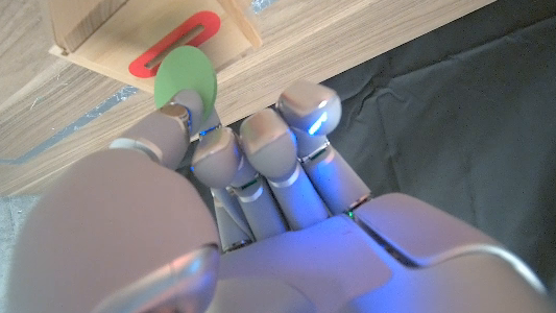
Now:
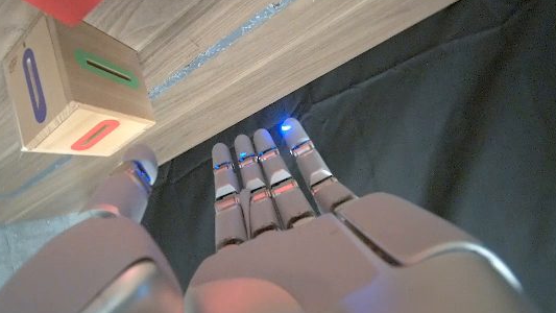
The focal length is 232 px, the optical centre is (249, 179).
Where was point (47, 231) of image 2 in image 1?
hidden
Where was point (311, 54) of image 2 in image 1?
[419, 2]
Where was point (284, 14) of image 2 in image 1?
out of view
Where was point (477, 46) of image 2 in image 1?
out of view
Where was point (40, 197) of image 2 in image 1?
[51, 167]
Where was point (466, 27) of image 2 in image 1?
out of view
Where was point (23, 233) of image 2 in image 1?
[29, 208]
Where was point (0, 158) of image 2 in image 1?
[6, 104]
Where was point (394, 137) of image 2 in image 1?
[503, 124]
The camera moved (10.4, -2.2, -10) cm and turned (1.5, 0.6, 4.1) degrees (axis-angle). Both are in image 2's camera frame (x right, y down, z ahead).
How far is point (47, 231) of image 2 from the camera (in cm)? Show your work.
Match in image 1: hidden, so can't triangulate
Estimated depth ≈ 75.3 cm
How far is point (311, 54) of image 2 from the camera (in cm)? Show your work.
Match in image 1: (419, 2)
Lens distortion: small, but non-square pixels can throw off triangulation
Estimated depth ≈ 43.9 cm
